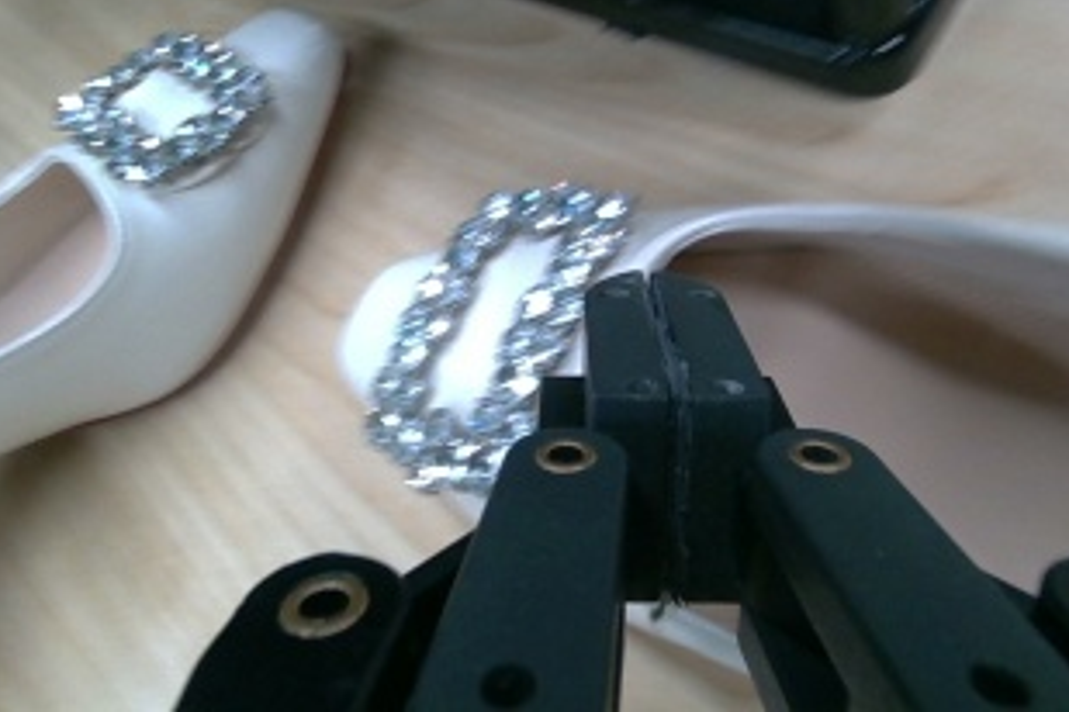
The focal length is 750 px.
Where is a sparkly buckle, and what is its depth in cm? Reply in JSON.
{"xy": [157, 160], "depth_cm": 16.9}
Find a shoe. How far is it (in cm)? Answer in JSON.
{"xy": [164, 226], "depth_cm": 16.9}
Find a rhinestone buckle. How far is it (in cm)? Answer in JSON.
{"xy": [448, 447], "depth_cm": 15.5}
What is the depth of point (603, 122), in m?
0.185
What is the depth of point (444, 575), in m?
0.066
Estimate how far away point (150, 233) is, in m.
0.168
